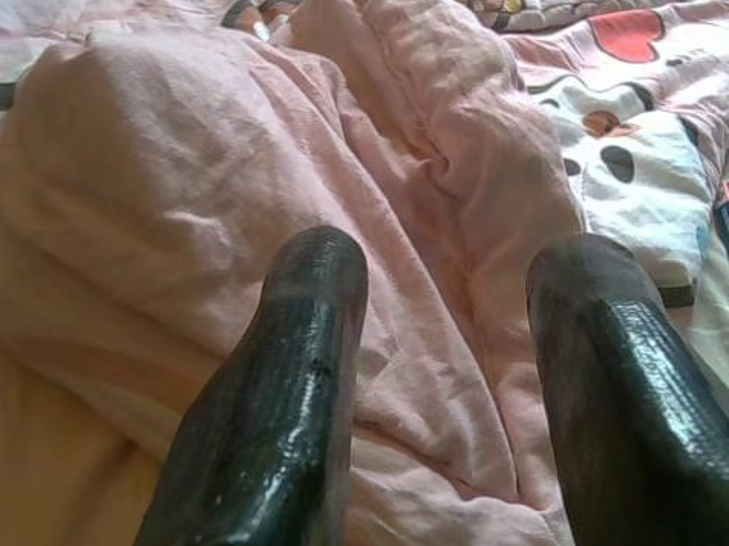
### Looking at this photo, what's the depth of the point at (545,523) (millimetres)? Number only.
175

### Give me the depth of the point at (89,406). Measure in millimetres. Number only.
180

### What distance is the point at (406,176) from the camera at (millimetres)? Number only.
209

### depth check: the point at (694,273) vs the point at (134,110), which is farther
point at (694,273)

### I need to know which of the point at (389,479) and the point at (657,392) is farther from the camera.
point at (389,479)

